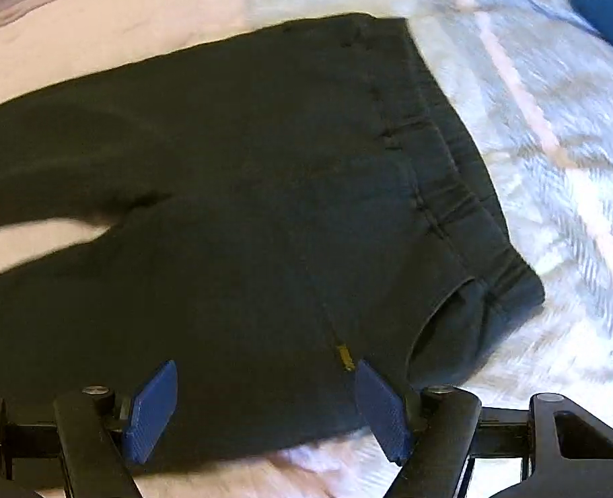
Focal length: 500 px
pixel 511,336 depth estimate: 0.355 m
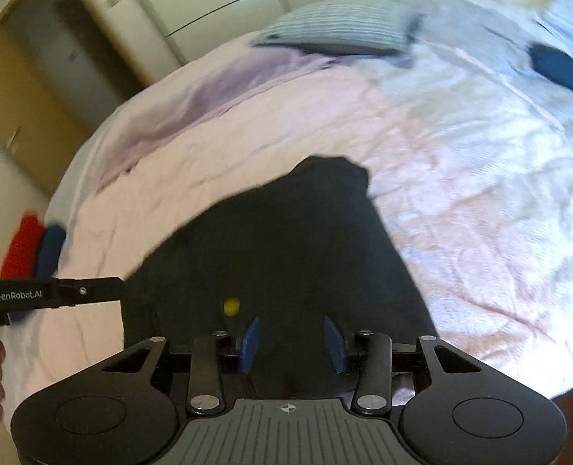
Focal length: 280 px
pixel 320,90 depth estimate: 0.553 m
